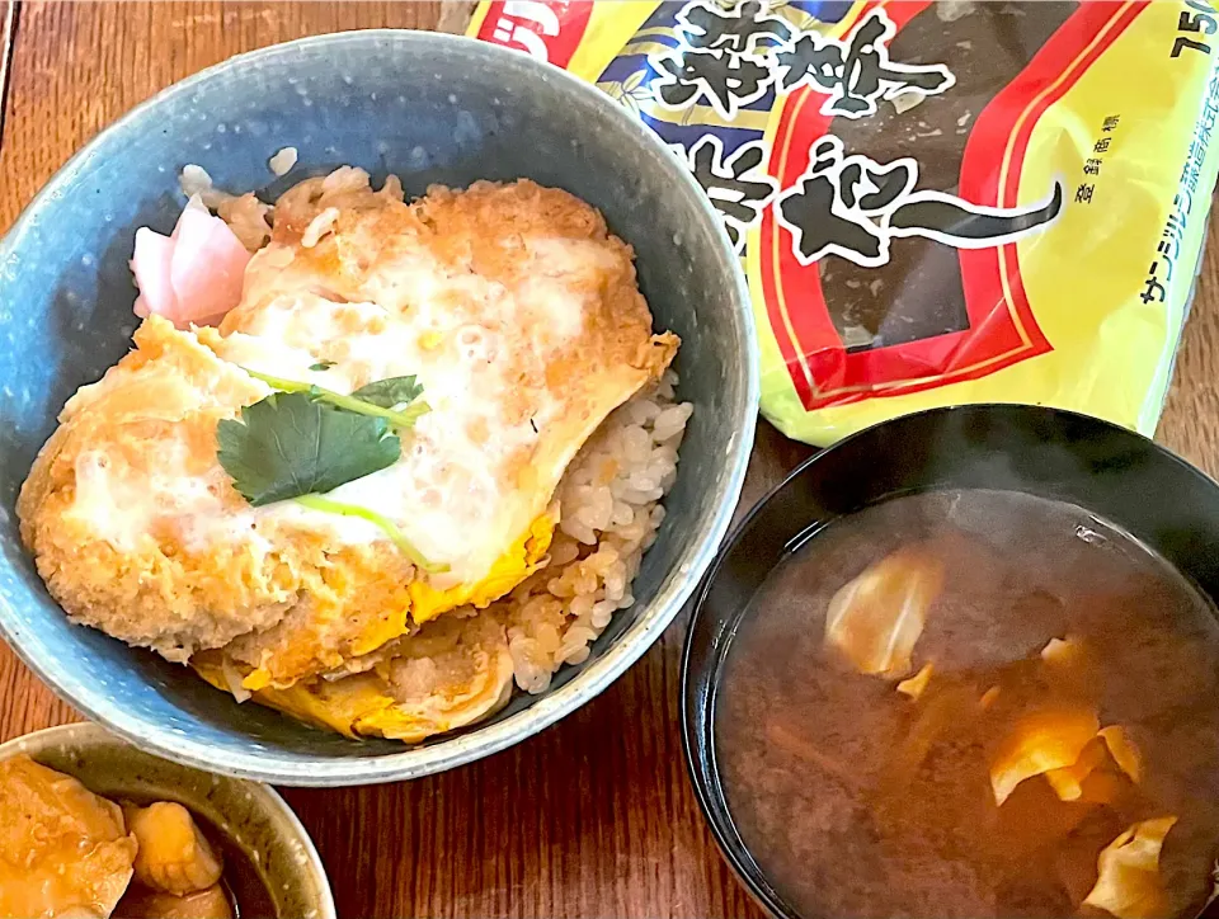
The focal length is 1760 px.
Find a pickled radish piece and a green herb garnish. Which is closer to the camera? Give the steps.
Pickled radish piece: at (189, 269), depth ≈ 38.7 cm
Green herb garnish: at (320, 444), depth ≈ 34.6 cm
Comparison: 34.6 < 38.7
Answer: green herb garnish
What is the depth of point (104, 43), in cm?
47.8
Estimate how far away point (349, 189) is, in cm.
39.8
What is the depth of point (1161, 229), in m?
0.431
